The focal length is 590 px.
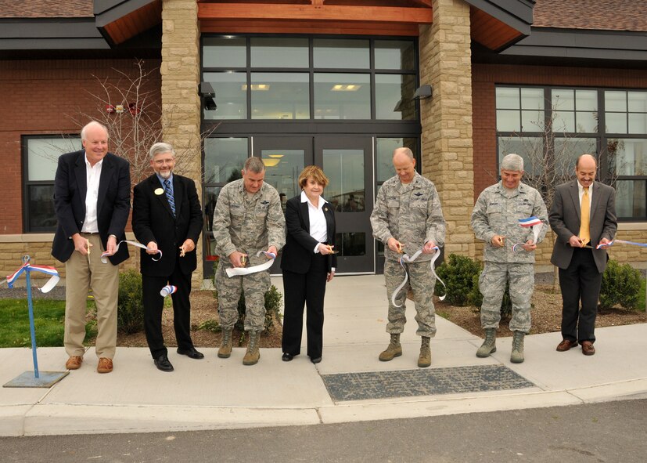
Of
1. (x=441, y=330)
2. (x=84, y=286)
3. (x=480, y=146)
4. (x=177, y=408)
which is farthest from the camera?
(x=480, y=146)

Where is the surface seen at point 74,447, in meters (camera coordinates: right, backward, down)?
(-1.58, -3.73, 1.37)

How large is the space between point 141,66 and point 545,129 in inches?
315

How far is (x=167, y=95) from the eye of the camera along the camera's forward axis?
31.7 ft

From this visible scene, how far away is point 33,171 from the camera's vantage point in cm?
1112

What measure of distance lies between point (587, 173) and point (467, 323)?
2.36 metres

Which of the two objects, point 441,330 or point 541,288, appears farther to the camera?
point 541,288

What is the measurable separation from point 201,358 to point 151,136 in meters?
5.04

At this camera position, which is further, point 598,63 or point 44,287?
point 598,63

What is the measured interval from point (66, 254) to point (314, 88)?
7.10m

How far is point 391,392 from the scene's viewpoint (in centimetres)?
463

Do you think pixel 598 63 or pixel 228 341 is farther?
pixel 598 63

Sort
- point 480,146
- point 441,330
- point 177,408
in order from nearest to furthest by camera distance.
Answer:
point 177,408 < point 441,330 < point 480,146

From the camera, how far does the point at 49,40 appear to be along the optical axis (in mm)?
10086

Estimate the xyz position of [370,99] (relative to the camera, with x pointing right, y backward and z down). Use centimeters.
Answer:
(90, -1122, -253)

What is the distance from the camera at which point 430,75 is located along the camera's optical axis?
1059cm

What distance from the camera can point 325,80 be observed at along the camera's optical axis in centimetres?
1112

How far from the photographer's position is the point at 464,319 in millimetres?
7348

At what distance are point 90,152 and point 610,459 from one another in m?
4.44

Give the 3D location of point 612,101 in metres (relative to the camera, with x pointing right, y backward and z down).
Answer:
(6.22, -12.62, -2.79)

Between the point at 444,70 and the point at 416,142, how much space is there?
1.60m

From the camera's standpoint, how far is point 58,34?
1003 centimetres

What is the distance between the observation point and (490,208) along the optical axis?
555cm
